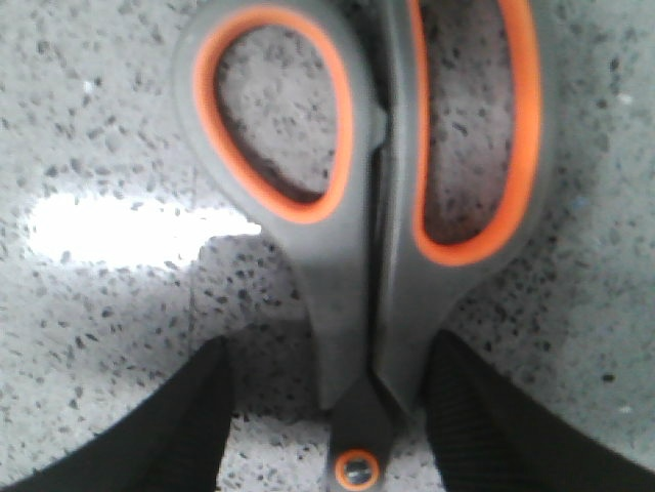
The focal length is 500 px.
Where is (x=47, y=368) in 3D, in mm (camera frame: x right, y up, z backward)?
(-68, -32, -122)

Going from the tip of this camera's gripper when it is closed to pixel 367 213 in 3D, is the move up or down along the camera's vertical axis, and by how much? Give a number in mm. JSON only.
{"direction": "up", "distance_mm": 36}

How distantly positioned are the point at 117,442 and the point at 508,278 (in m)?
0.090

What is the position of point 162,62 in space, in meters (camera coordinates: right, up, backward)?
(-0.037, 0.037, -0.109)

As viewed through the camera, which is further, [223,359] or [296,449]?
[296,449]

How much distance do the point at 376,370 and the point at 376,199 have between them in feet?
0.132

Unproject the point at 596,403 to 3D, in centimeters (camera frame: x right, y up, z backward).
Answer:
(6.7, -4.2, -12.8)

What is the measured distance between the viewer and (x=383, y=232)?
0.111 meters

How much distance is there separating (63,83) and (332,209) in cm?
6.4

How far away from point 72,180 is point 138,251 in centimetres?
2.1

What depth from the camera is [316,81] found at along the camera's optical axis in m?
0.110

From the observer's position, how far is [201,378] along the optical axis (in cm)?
9.2

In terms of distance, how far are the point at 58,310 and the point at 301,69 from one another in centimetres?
7.9

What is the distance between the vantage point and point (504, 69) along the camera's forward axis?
11.1 centimetres

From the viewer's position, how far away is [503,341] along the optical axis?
0.125 metres

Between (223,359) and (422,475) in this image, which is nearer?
(223,359)

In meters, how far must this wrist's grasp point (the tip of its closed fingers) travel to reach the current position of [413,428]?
0.029

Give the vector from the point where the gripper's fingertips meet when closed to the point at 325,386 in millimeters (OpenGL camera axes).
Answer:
(-2, -4, -1)

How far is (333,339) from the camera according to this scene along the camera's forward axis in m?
0.115

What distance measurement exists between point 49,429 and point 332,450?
0.230 ft

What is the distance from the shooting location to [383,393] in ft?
0.397

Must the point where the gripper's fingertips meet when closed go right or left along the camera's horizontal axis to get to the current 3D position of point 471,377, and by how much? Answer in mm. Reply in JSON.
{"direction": "right", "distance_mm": 24}

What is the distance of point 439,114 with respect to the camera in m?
0.112

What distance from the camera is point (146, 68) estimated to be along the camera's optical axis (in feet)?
0.359
